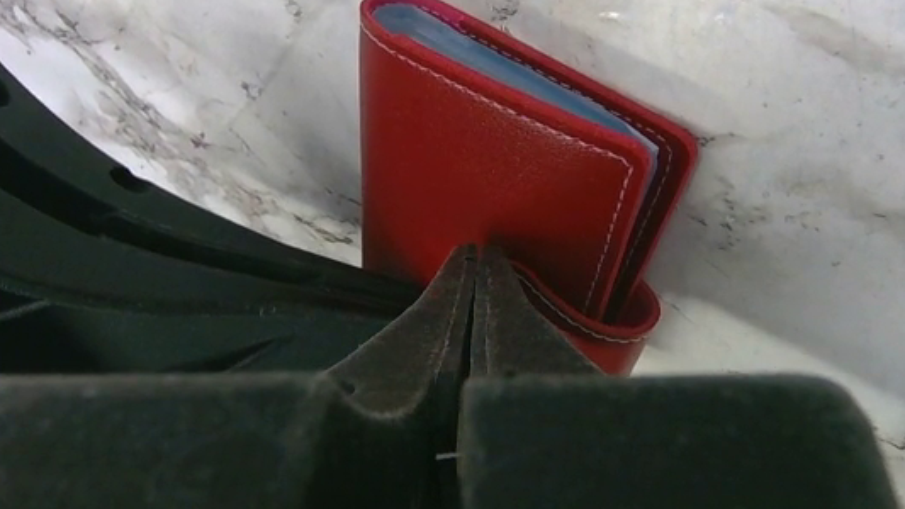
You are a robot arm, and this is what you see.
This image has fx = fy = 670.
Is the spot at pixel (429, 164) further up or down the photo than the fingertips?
Up

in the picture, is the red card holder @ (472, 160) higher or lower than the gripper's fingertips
Higher

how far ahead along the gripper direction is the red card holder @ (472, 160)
Approx. 0.010 meters

